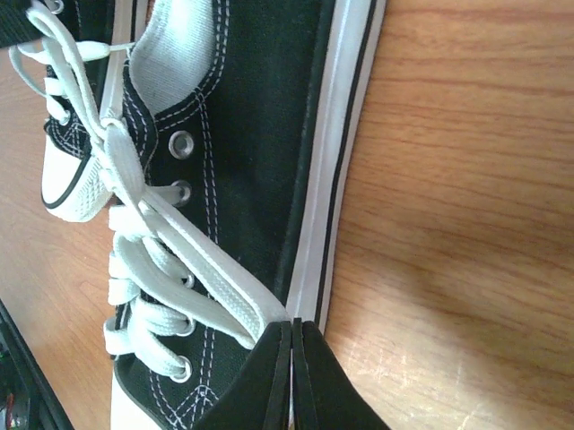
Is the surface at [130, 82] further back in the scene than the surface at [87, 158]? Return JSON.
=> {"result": false}
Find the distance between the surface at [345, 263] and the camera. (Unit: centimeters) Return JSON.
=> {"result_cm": 12.6}
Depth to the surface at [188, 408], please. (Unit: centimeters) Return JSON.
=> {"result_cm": 12.4}
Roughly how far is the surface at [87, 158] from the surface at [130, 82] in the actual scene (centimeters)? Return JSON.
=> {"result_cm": 12.8}
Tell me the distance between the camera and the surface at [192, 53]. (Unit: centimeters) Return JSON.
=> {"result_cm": 12.0}
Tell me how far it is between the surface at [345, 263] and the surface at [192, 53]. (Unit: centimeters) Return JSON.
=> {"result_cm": 9.1}
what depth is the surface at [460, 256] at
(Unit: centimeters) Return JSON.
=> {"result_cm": 10.1}
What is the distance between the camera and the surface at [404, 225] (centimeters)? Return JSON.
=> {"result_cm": 11.2}
